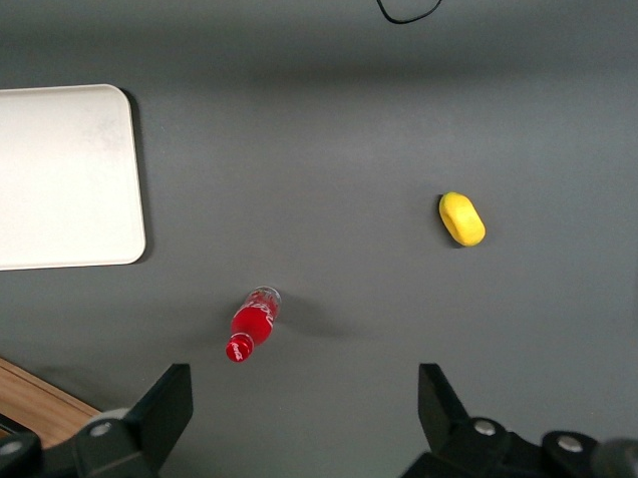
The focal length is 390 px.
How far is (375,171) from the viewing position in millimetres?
590

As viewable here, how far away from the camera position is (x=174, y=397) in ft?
0.41

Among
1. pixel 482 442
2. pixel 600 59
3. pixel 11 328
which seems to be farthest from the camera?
pixel 11 328

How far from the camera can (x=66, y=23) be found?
56.5 cm

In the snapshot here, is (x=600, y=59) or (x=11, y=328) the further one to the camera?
(x=11, y=328)

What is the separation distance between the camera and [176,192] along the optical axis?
598mm

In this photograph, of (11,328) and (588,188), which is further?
(11,328)

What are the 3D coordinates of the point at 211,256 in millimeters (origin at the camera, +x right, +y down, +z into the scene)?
(-169, 27, 611)

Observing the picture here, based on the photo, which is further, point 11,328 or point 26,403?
point 11,328

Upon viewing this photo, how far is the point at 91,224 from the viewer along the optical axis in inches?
23.86

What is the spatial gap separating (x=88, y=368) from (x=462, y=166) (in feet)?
2.25

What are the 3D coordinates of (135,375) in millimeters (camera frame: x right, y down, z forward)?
(-303, 226, 640)

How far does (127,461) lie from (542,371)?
0.71m

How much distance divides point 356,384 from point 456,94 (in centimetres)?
48.4

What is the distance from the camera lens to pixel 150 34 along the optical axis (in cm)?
56.6

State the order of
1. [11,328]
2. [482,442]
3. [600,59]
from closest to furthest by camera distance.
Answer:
[482,442] < [600,59] < [11,328]

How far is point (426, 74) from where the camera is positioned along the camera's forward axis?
56.9cm

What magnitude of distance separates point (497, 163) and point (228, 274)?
0.45m

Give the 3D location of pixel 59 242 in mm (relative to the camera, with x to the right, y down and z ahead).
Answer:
(-409, 5, 610)

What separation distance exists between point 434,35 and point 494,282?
388 millimetres

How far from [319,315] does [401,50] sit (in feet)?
1.39

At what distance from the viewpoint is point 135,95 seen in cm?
57.8

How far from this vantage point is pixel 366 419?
646 mm
